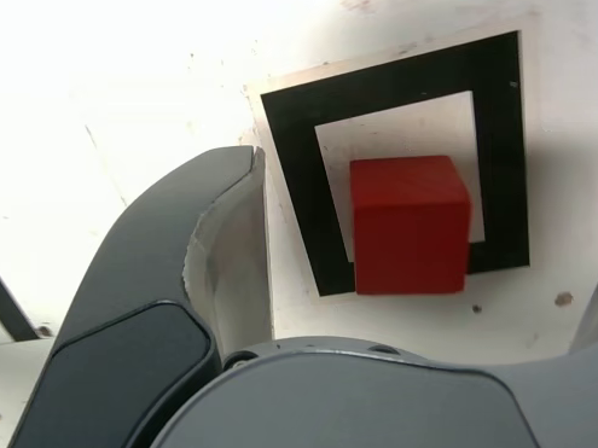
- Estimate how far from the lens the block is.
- 0.163 meters
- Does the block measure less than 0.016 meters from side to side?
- no
